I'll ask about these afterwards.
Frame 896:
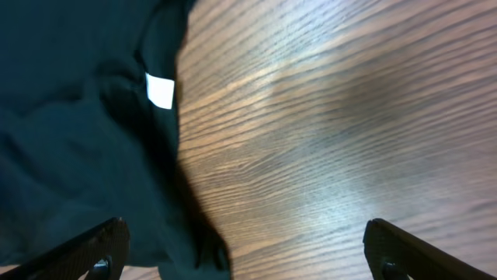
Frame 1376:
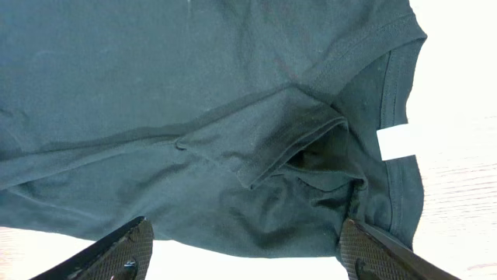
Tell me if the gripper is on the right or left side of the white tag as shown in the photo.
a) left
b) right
a
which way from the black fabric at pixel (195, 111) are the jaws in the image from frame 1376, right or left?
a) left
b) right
b
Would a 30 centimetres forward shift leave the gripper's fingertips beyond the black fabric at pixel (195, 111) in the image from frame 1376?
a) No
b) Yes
b
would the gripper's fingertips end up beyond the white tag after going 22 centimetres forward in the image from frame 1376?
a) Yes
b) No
a
